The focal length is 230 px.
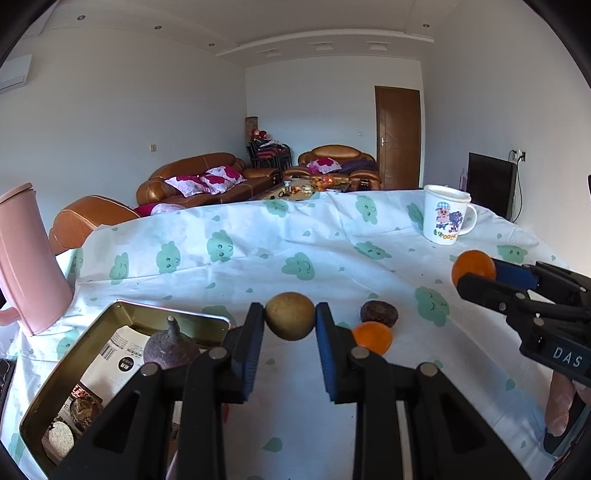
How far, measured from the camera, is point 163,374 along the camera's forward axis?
0.204ft

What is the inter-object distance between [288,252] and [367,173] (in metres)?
3.29

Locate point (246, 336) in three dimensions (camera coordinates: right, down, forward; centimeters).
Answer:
(-2.0, 3.9, 8.7)

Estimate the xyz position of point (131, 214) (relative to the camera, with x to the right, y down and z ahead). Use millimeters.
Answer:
(-887, -153, 1005)

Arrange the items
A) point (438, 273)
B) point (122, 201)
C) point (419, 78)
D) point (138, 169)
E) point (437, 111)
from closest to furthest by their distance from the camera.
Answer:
point (438, 273) → point (122, 201) → point (138, 169) → point (437, 111) → point (419, 78)

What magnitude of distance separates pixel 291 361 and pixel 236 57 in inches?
190.57

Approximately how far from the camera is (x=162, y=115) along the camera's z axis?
7.657ft

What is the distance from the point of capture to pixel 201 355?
0.235 feet

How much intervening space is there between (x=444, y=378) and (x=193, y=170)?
10.317 ft

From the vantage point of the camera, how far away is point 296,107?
3990 millimetres

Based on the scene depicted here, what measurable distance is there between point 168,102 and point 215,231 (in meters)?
3.19

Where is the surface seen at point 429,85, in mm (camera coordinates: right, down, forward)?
(2369, -2756, 2852)

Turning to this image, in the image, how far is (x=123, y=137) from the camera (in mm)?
1858

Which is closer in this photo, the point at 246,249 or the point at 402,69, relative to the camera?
the point at 246,249

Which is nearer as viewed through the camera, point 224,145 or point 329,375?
point 329,375

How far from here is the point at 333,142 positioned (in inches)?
160.28

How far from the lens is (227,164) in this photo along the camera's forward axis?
11.020 feet

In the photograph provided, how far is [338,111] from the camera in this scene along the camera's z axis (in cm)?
381.3

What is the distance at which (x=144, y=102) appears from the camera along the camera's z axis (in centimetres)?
200.0

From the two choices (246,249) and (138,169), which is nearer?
(246,249)

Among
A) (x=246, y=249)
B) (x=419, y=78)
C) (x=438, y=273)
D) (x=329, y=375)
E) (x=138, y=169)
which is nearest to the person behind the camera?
(x=329, y=375)

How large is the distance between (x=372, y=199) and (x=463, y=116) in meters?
2.98

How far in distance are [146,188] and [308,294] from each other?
8.573 feet
